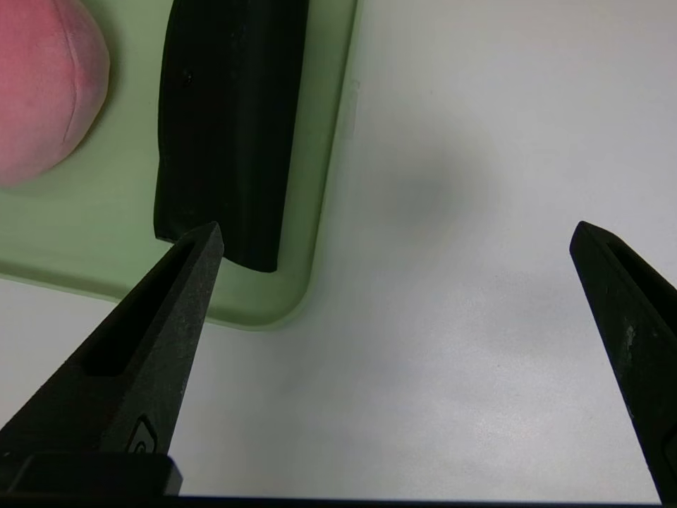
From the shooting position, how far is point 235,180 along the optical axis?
0.22 meters

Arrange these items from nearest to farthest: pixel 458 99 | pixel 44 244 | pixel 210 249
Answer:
pixel 210 249 → pixel 458 99 → pixel 44 244

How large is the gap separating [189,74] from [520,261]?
7.39 inches

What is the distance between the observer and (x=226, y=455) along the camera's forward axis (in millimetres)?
262

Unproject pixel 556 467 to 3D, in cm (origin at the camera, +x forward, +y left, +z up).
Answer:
(23.3, -11.4, -11.2)

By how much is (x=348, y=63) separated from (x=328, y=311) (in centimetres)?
13.2

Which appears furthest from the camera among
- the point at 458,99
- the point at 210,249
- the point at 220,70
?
the point at 458,99

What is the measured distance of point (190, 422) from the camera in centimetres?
26.5

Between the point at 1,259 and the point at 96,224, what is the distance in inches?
2.61

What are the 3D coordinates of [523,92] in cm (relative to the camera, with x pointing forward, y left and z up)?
(22.9, -9.4, 8.2)

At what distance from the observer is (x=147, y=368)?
77 mm

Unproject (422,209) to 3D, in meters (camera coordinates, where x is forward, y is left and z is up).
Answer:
(0.239, -0.044, 0.023)

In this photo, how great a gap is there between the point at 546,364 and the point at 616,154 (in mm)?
112

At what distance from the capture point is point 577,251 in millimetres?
113

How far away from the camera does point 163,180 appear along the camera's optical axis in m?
0.24

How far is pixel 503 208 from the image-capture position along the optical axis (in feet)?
0.76

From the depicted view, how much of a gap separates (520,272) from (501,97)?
0.296ft

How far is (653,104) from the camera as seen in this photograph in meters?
0.22

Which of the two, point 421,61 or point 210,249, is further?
point 421,61

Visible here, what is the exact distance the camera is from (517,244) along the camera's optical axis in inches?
9.14

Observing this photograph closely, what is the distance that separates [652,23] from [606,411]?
19.6cm

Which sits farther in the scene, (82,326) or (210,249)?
(82,326)

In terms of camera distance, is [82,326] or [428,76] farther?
[82,326]
